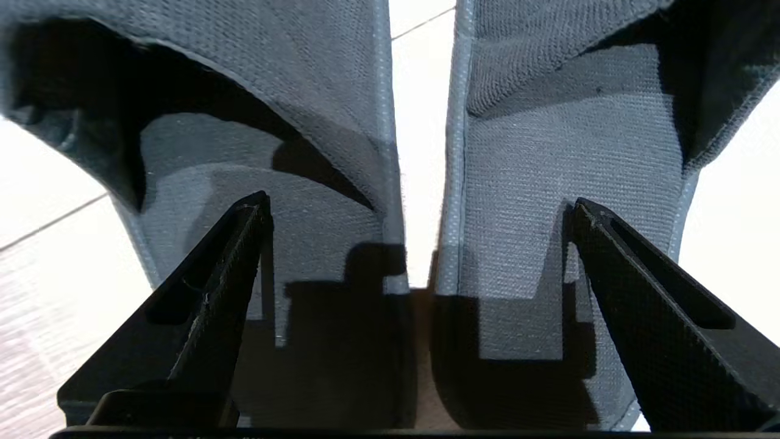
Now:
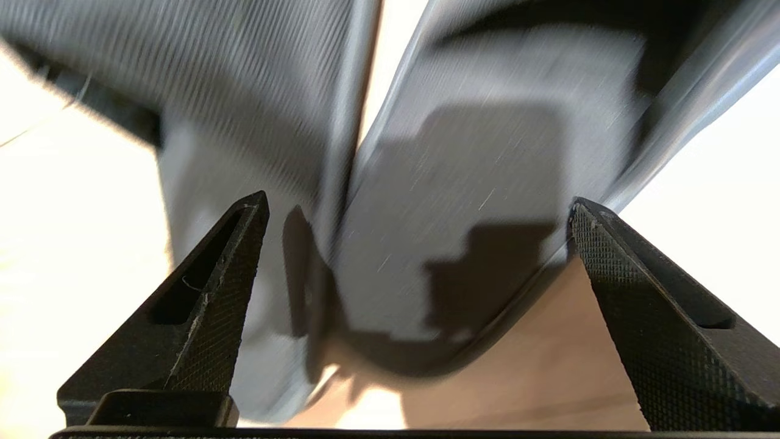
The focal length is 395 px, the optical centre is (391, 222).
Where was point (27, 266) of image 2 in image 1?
out of view
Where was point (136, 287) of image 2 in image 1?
out of view
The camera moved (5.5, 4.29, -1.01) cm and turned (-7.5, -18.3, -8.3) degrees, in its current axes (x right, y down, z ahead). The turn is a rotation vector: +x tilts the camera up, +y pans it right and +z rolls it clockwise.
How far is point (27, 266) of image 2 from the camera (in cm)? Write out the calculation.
Match in image 1: out of view, so can't triangulate
Estimated depth: about 22.3 cm
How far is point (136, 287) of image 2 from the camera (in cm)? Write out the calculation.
Match in image 1: out of view, so can't triangulate
Estimated depth: about 19.9 cm
